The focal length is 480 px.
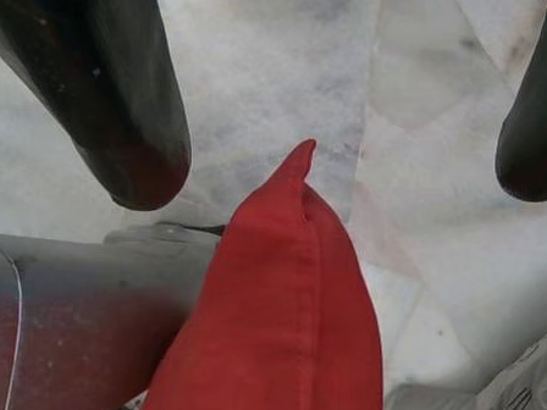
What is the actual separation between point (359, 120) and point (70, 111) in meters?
0.637

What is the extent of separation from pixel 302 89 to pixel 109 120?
0.629 meters

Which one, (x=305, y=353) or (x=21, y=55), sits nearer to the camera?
(x=21, y=55)

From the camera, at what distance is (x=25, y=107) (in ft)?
2.226

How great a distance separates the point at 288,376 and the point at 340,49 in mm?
624

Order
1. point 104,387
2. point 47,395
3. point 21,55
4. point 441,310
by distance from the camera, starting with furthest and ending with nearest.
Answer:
1. point 441,310
2. point 104,387
3. point 47,395
4. point 21,55

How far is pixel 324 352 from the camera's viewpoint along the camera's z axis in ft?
0.429

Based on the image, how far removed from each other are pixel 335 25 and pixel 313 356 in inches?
25.00

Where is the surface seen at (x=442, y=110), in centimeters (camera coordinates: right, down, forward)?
(24.5, -13.7, 67.6)

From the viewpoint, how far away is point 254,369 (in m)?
0.124

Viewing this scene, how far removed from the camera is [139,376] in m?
0.212

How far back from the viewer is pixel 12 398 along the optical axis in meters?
0.158

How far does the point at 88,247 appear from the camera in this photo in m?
0.217

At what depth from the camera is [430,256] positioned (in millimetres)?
667

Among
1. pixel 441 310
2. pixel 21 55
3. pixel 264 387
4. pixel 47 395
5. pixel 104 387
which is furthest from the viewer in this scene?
pixel 441 310

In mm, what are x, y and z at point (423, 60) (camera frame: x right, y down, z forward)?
(218, -211, 679)

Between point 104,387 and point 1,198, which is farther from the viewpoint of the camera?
point 1,198

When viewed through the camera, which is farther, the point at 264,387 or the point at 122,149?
the point at 264,387

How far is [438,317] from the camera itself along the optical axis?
2.177ft

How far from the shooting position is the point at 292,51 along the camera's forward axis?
678 millimetres

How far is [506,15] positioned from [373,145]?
288 millimetres

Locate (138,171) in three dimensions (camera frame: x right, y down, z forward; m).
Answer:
(-0.022, -0.006, 0.082)

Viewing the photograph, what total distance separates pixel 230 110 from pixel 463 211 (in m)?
0.360
